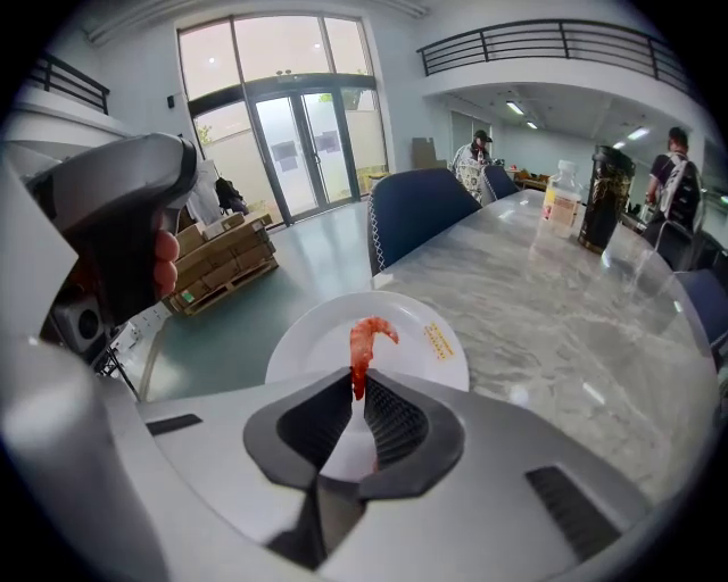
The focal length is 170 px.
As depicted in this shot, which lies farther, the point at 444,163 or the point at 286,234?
the point at 444,163

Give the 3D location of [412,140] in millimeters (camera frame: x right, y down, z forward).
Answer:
(1127, -3228, 2994)

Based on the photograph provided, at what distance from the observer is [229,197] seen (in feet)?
6.454

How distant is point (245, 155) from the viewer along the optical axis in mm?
2112

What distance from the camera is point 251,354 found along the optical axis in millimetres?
1006

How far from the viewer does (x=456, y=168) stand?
82.23 inches

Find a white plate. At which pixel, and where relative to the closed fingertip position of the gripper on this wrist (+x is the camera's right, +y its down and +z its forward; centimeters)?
(307, 341), offset (-4.7, 0.2, 5.9)

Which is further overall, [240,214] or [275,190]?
[275,190]

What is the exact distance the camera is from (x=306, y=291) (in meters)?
1.461

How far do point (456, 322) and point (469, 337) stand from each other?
0.062ft

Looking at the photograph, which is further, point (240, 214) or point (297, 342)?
point (240, 214)

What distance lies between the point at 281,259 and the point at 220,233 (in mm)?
775

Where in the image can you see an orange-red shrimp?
(364, 347)

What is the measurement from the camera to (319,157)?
2723mm

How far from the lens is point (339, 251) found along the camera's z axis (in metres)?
1.906

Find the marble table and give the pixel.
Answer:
[546,317]

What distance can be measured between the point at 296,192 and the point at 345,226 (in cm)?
137.4

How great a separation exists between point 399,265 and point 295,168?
11.356ft

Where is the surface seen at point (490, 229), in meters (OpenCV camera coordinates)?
(0.251, -0.113, 0.276)

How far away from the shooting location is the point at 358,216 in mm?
2758
